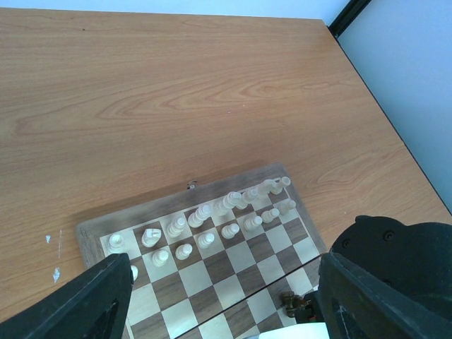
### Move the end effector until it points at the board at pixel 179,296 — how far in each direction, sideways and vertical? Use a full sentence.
For the TCP to aim directly at the board at pixel 179,296, the required in-plane correction is 4.8 cm left and 17.1 cm down.

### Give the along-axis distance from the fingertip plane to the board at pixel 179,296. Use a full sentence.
The along-axis distance from the fingertips to the board at pixel 179,296 works out to 13.5 cm.

